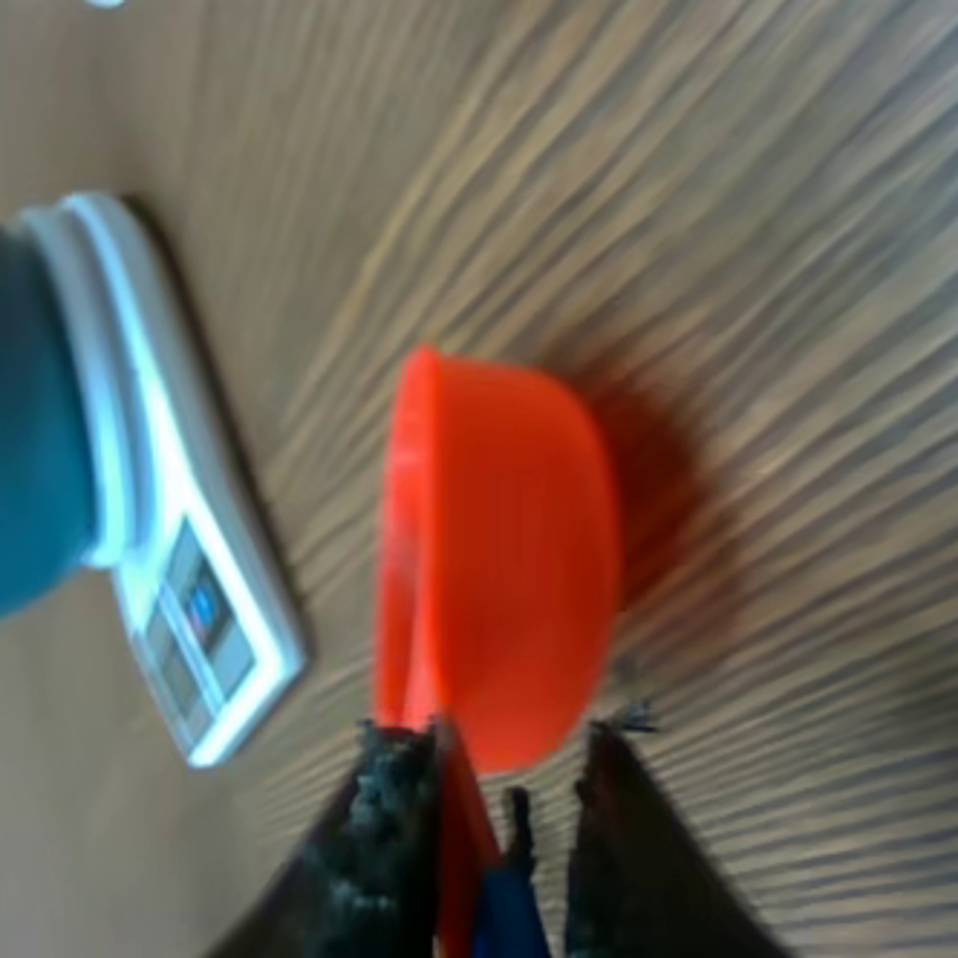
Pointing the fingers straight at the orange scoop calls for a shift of 0.4 cm left and 1.0 cm up.
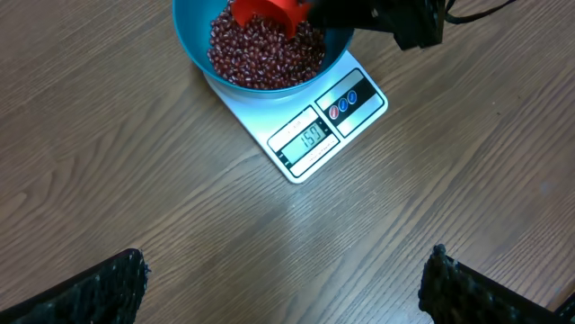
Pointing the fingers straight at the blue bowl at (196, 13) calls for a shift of 9.3 cm left and 7.9 cm up.
